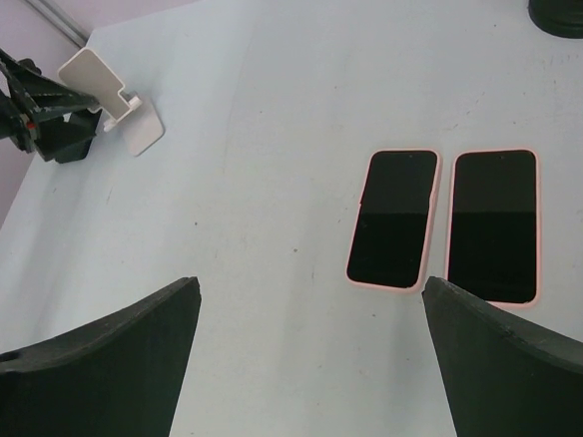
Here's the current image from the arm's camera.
With the gripper as reference, the phone seen at (x=390, y=241) sits to the right.
The separation between the fingertips and the pink case seen at (x=539, y=243) measures 259 millimeters.
The forward distance from the fingertips along the gripper's axis to the phone seen at (x=390, y=241) is 157 millimeters.
